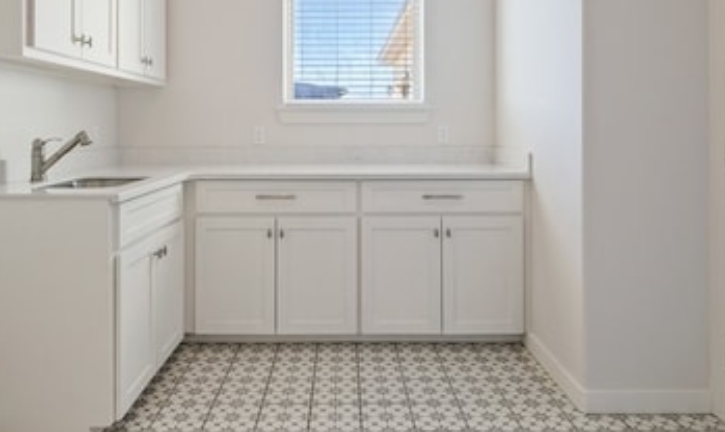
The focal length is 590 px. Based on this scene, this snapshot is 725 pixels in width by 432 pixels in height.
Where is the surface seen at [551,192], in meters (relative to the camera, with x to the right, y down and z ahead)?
(0.87, -0.12, 2.77)

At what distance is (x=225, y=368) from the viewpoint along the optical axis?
9.48 ft

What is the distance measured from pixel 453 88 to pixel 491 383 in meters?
1.76

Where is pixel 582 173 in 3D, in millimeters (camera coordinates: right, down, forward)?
(872, -176, 2398)

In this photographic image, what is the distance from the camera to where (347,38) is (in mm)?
3650

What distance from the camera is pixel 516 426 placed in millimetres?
2364

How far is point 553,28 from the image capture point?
103 inches

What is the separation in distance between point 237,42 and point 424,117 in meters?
1.24

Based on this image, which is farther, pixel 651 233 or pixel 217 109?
pixel 217 109

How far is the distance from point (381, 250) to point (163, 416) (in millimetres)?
1303

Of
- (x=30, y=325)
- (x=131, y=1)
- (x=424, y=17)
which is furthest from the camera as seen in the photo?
(x=424, y=17)

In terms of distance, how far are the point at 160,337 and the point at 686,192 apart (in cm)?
229

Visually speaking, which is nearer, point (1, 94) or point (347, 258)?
point (1, 94)

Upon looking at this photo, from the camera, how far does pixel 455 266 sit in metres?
3.15

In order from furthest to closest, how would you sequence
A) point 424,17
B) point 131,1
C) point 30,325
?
point 424,17
point 131,1
point 30,325

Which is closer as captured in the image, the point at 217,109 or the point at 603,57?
the point at 603,57

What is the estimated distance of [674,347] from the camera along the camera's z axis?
247 centimetres

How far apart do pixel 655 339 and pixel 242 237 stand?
1939 mm

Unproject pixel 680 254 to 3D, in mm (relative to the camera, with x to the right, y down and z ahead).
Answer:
(1243, 142, 2413)

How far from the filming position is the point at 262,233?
122 inches

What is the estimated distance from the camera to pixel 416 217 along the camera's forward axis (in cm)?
312

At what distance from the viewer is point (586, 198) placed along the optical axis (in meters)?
2.40

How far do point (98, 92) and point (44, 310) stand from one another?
160 cm
